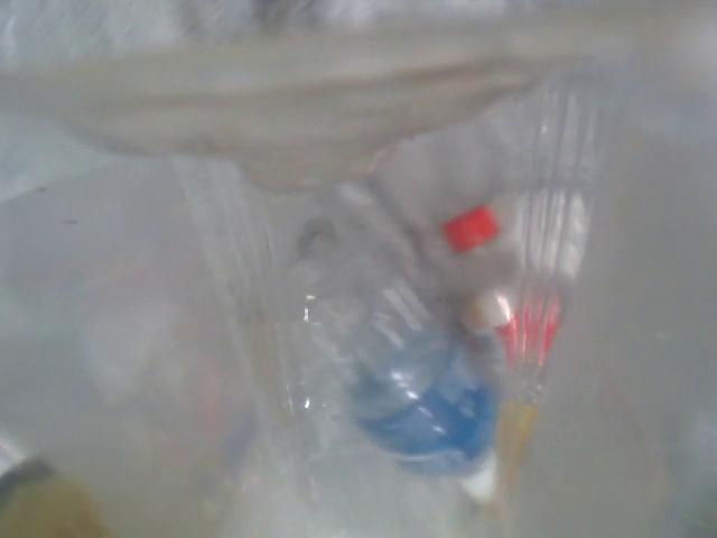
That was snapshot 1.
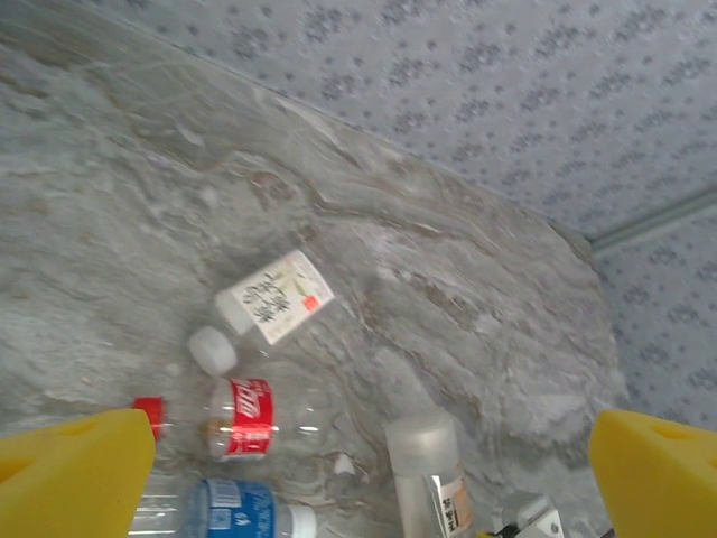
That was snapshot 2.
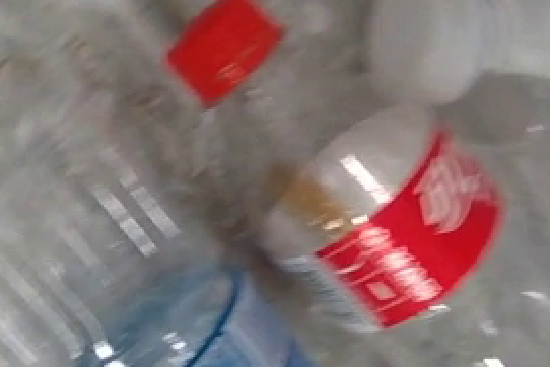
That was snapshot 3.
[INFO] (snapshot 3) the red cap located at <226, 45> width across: 0.03 meters
